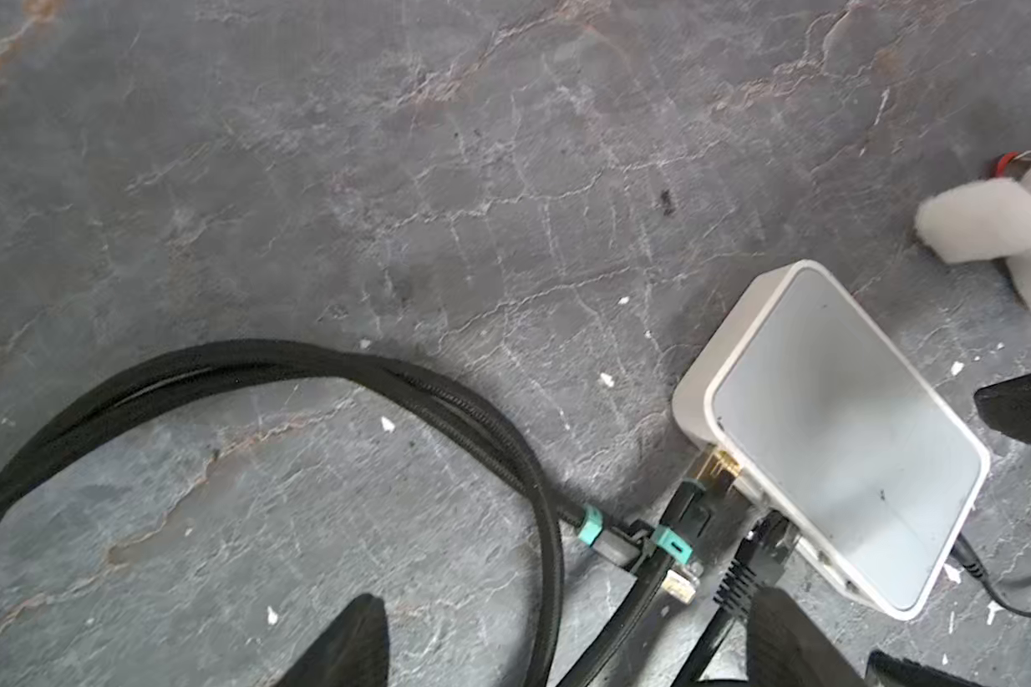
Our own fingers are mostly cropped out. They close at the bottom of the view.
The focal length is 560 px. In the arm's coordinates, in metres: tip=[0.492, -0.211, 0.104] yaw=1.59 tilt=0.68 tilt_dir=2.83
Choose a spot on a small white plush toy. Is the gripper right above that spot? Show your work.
Small white plush toy: pixel (1026, 219)
Going straight down, the gripper lands at: (492, 532)
Offset right in the picture ≈ 0.201 m
Offset up in the picture ≈ 0.102 m
Picture right, in the arm's axes = (cos(yaw), sin(yaw)) = (cos(1.59), sin(1.59)) = (-0.019, 1.000)
Picture up, in the arm's axes = (-sin(yaw), cos(yaw)) = (-1.000, -0.019)
Move = offset right × picture right + offset up × picture up = 0.201 × (-0.019, 1.000) + 0.102 × (-1.000, -0.019) = (-0.106, 0.199) m
Goal = tip + move = (0.492, -0.211) + (-0.106, 0.199) = (0.386, -0.012) m
Distance to move = √((-0.106)² + 0.199²) = 0.225 m
Lined up (within 0.02 m)? 0.225 ≥ 0.02, so no
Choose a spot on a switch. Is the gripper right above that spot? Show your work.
Switch: pixel (835, 434)
Going straight down, the gripper lands at: (492, 532)
Offset right in the picture ≈ 0.113 m
Offset up in the picture ≈ 0.027 m
Picture right, in the arm's axes = (cos(yaw), sin(yaw)) = (cos(1.59), sin(1.59)) = (-0.019, 1.000)
Picture up, in the arm's axes = (-sin(yaw), cos(yaw)) = (-1.000, -0.019)
Move = offset right × picture right + offset up × picture up = 0.113 × (-0.019, 1.000) + 0.027 × (-1.000, -0.019) = (-0.029, 0.112) m
Goal = tip + move = (0.492, -0.211) + (-0.029, 0.112) = (0.463, -0.099) m
Distance to move = √((-0.029)² + 0.112²) = 0.116 m
Lined up (within 0.02 m)? 0.116 ≥ 0.02, so no
